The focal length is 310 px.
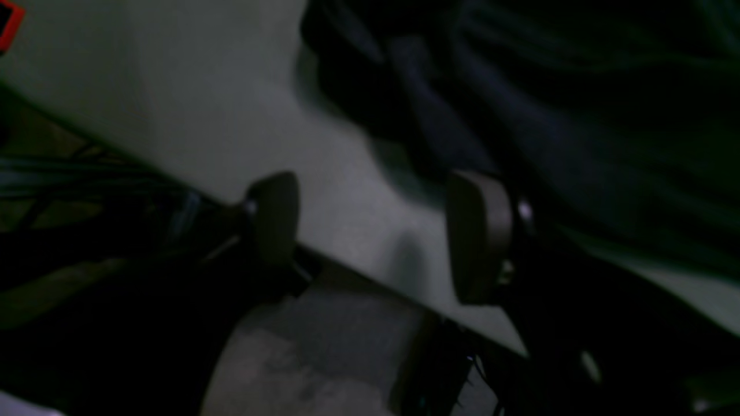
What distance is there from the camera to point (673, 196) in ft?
0.46

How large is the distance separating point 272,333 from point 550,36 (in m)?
1.00

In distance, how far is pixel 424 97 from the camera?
14.0cm

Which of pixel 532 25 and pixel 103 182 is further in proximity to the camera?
pixel 103 182

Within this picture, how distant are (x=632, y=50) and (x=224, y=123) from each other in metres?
0.20

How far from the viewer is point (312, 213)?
15.4 cm

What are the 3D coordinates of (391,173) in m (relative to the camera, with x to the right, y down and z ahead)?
(0.007, -0.018, 0.151)

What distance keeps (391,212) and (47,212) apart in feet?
4.11

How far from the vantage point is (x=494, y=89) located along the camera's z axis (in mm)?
140

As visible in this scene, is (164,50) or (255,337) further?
(255,337)

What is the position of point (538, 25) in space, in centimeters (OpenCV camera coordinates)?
(7.5, -8.6, 14.4)

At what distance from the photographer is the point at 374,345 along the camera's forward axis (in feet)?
3.02

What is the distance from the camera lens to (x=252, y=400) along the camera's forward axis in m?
0.95

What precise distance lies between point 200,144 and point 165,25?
64 millimetres

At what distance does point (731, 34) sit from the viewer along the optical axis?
13.6 cm

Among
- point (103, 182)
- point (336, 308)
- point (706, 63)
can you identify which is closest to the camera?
point (706, 63)

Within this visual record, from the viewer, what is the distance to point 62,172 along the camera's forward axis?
525 mm

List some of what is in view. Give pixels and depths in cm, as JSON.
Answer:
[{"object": "t-shirt", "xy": [520, 115], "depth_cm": 14.1}]
